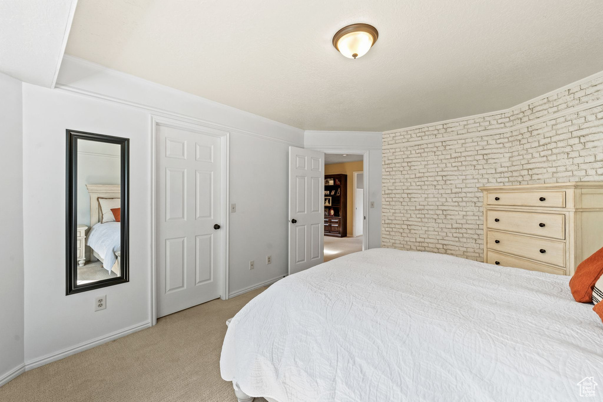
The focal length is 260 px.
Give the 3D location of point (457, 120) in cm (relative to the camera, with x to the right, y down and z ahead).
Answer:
(224, -115, 375)

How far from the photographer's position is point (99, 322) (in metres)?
2.24

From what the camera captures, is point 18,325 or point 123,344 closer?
point 18,325

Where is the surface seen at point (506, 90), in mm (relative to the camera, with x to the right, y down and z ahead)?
(2169, -1170, 2771)

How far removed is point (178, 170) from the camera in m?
2.84

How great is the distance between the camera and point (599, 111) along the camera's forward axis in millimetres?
2404

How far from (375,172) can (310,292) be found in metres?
3.44

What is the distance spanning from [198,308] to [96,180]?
167cm

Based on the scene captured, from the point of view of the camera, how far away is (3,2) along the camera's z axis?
1126 mm

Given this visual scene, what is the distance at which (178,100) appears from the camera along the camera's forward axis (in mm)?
2738

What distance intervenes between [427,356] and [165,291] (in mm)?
2677

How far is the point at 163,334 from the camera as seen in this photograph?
2.40 metres

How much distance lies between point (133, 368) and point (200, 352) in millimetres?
458

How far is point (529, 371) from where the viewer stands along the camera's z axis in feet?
2.51

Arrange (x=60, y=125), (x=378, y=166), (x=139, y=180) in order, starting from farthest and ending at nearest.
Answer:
(x=378, y=166) > (x=139, y=180) > (x=60, y=125)

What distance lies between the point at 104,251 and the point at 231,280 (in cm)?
144

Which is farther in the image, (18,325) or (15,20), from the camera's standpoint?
(18,325)

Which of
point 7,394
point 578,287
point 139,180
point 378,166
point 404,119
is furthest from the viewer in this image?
point 378,166

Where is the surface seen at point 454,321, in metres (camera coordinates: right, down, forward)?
(0.58, 0.46, 1.00)

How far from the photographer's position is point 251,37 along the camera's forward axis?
1.84 metres

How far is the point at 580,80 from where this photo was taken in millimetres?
2525

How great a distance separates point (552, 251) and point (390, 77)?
1990mm

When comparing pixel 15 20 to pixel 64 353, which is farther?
pixel 64 353
